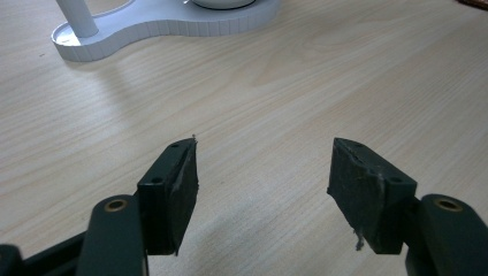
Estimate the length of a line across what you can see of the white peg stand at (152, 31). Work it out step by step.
True span ≈ 18.1 cm
Opposite edges: (54, 31), (248, 31)
Apparent span = 248 - 54 = 194 px
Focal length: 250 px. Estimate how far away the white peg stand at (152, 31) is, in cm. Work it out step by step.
Depth = focal length * true span / apparent span = 250 * 18.1 / 194 = 23.3 cm
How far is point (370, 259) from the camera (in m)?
0.118
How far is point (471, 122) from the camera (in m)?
0.176
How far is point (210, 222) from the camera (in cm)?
12.9
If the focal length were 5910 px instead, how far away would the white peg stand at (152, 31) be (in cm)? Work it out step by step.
Depth = focal length * true span / apparent span = 5910 * 18.1 / 194 = 551.4 cm
